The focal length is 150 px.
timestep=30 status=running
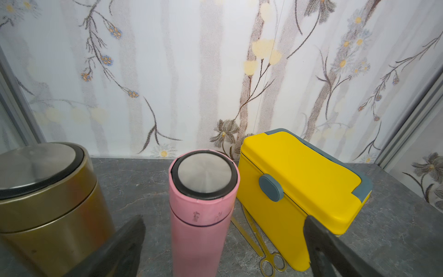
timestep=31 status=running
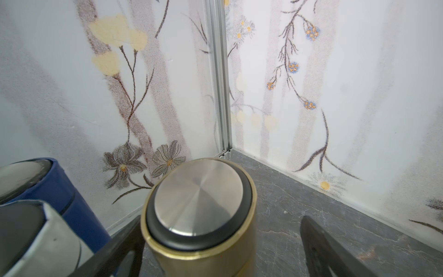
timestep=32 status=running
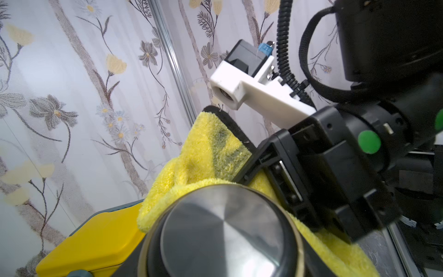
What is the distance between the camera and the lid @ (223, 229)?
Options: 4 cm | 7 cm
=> 7 cm
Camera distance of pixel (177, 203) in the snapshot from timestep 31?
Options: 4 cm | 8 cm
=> 8 cm
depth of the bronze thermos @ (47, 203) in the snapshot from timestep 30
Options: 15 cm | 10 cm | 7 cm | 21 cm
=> 10 cm
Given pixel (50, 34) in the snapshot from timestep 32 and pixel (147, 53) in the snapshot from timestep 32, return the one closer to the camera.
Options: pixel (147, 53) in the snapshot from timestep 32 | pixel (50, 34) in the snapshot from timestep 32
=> pixel (50, 34) in the snapshot from timestep 32
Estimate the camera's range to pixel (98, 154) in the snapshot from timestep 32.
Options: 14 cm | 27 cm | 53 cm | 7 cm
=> 53 cm
